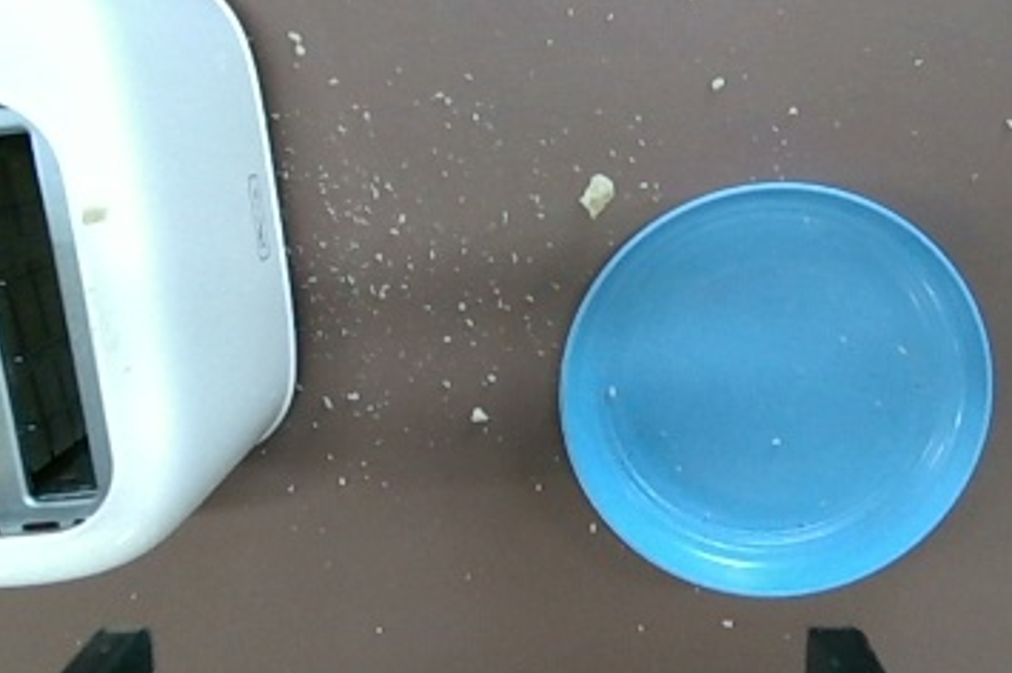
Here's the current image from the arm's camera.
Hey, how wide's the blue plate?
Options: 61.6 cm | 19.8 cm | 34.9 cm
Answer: 19.8 cm
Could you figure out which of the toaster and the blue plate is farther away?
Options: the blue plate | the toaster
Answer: the blue plate
